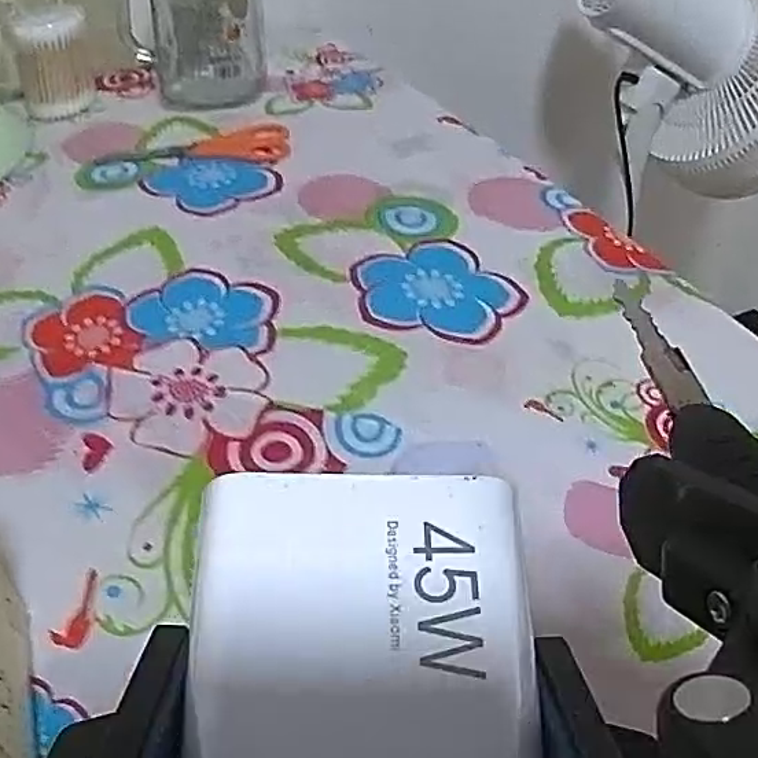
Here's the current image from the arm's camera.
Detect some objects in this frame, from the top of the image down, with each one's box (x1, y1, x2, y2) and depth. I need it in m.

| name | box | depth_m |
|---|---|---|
| cotton swab container | [11, 5, 97, 121] | 0.546 |
| orange scissors | [110, 122, 291, 166] | 0.517 |

